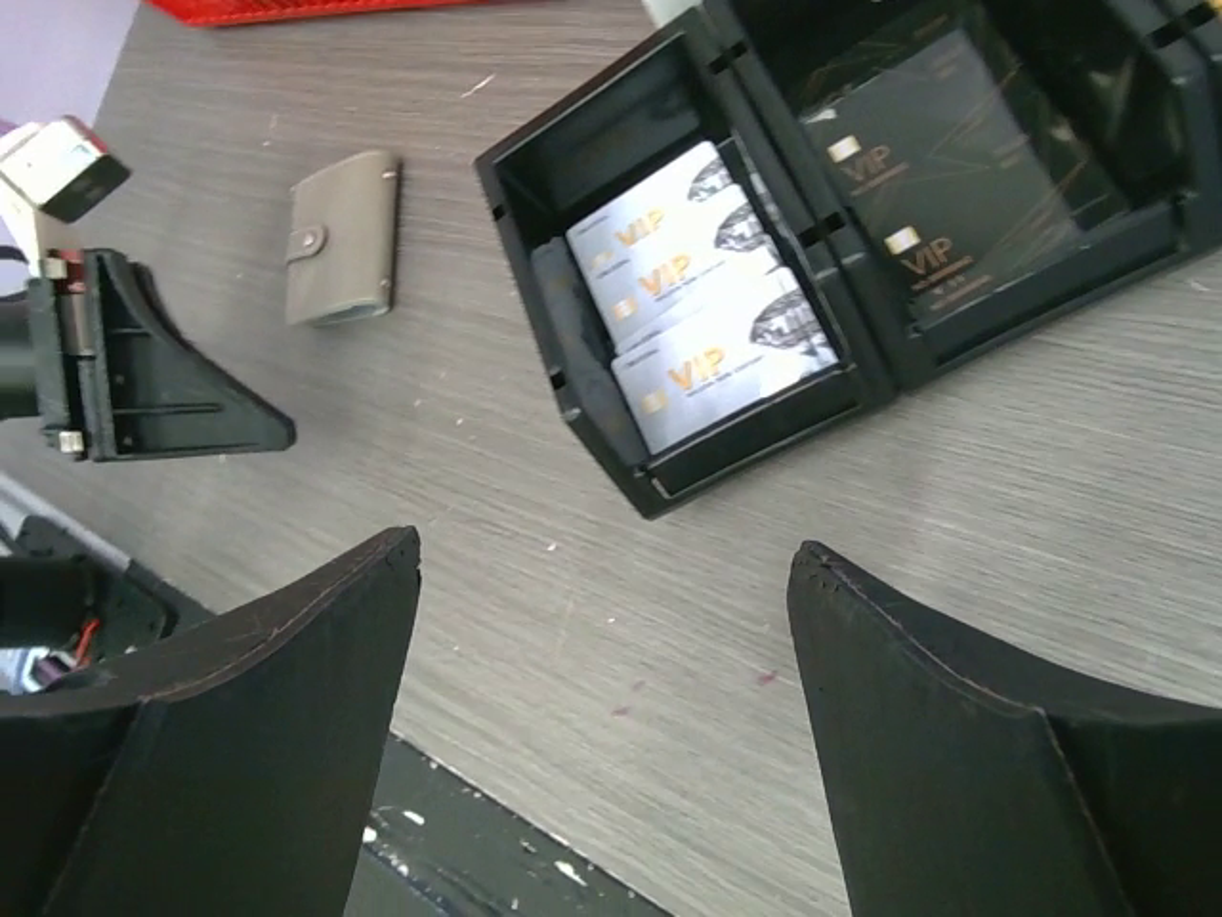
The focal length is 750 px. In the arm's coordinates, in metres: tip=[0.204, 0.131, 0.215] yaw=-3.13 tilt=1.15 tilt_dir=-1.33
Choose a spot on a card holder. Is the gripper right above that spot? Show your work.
Card holder: at (340, 234)
Spot straight below the gripper: (810, 593)
Error right in the image ≈ -0.271 m
Error up in the image ≈ 0.221 m
Image right, in the arm's axes = (cos(yaw), sin(yaw)) = (cos(-3.13), sin(-3.13)) = (-1.000, -0.012)
Image up, in the arm's axes = (-sin(yaw), cos(yaw)) = (0.012, -1.000)
Move = error right × image right + error up × image up = -0.271 × (-1.000, -0.012) + 0.221 × (0.012, -1.000) = (0.274, -0.218) m
Target = tip + move = (0.204, 0.131) + (0.274, -0.218) = (0.478, -0.087) m
Distance to move = √(0.274² + (-0.218)²) = 0.350 m
Lined up (within 0.02 m)? 0.350 ≥ 0.02, so no
